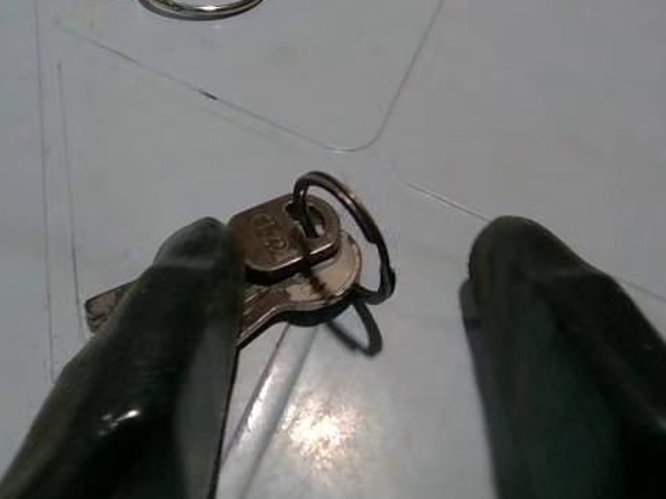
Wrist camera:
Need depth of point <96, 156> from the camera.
The depth is 0.127 m.
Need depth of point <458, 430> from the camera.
The depth is 0.097 m.
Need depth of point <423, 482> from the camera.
The depth is 0.091 m.
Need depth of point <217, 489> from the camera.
The depth is 0.087 m.
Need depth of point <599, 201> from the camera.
The depth is 0.132 m.
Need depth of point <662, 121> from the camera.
The depth is 0.152 m.
